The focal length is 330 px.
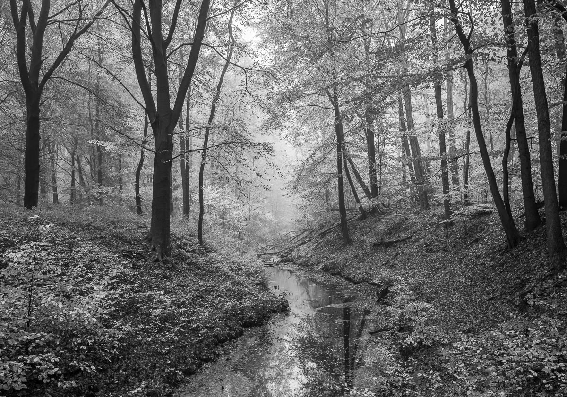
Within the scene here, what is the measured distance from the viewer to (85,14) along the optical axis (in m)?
13.7

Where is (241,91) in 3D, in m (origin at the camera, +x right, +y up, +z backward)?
(-1.86, 4.77, -14.53)

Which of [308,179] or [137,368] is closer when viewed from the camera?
[137,368]

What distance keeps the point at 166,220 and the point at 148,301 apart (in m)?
3.55

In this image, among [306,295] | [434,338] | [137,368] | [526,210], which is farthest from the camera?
[306,295]

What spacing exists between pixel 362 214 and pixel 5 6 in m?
21.0

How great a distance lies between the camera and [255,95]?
547 inches

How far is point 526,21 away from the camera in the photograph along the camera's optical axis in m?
6.62

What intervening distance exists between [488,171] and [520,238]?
2038 mm

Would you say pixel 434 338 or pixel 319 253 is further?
pixel 319 253

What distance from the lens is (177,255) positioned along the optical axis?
39.8 feet

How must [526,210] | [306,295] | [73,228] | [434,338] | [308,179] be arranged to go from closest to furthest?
[434,338] < [526,210] < [73,228] < [306,295] < [308,179]

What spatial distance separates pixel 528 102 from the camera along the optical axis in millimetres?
13000

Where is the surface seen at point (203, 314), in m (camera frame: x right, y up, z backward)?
(-1.98, -2.89, -8.11)

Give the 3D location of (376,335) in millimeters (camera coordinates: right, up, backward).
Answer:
(2348, -3465, -8258)

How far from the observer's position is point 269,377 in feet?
20.7

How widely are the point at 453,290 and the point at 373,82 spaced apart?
6.53m

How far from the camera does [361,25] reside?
29.8 ft

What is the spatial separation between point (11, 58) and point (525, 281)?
2042 cm

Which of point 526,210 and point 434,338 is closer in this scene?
point 434,338

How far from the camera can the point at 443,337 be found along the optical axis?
663 centimetres

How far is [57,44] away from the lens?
54.0 feet

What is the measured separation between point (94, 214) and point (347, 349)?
1265 cm
